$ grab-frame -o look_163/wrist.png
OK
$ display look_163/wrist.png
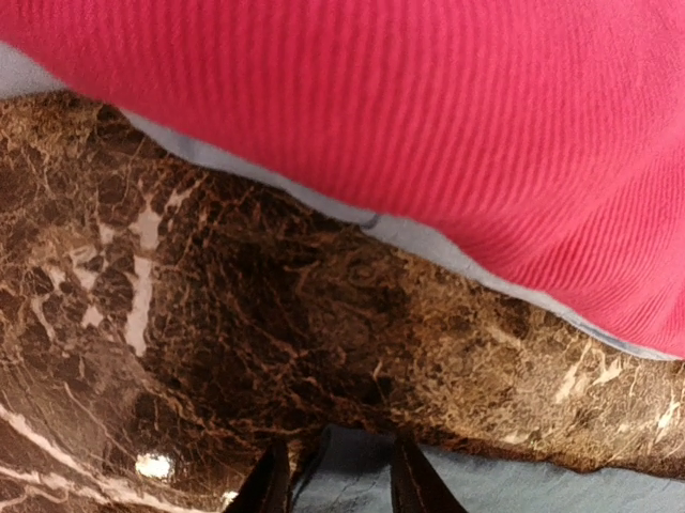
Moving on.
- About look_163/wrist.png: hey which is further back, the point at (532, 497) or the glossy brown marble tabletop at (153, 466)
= point at (532, 497)
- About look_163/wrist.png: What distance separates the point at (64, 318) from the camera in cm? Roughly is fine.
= 8
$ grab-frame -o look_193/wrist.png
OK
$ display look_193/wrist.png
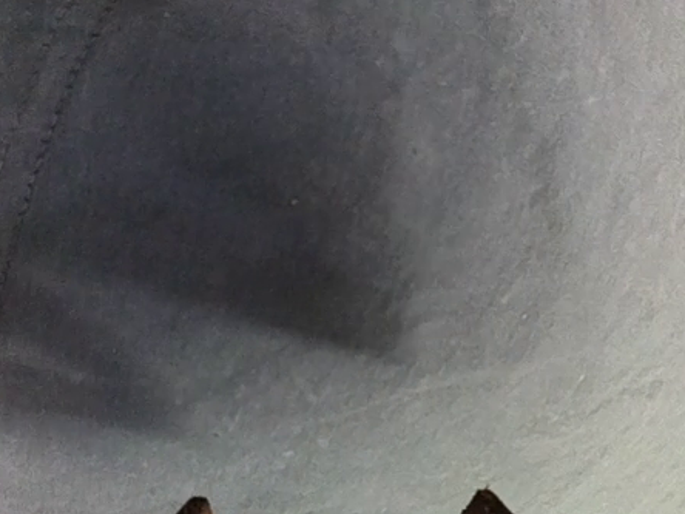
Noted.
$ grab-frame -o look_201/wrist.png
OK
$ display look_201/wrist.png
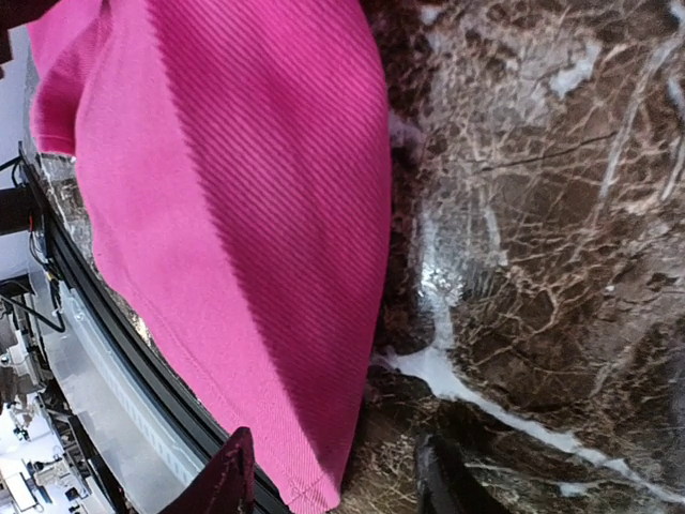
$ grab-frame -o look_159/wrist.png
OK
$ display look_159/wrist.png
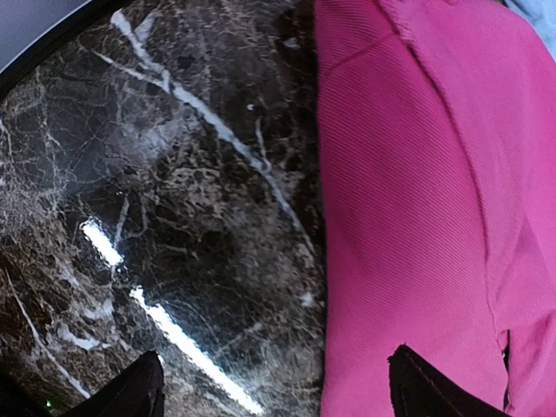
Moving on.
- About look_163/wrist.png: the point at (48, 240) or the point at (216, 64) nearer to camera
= point at (216, 64)
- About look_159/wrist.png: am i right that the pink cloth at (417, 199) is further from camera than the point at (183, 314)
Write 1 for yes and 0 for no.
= 0
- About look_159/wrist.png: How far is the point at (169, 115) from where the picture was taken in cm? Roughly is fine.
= 13
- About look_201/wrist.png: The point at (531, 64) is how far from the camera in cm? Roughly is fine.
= 6
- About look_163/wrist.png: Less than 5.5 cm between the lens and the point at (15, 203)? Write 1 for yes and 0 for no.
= 0
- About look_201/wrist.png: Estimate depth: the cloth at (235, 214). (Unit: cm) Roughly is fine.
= 8
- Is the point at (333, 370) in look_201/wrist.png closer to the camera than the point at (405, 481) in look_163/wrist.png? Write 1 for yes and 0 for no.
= 0
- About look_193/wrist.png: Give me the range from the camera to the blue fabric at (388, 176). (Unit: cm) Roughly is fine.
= 10
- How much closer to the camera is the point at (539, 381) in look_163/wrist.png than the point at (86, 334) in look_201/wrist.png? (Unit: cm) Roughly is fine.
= 20
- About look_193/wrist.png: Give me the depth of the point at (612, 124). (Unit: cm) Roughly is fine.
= 11
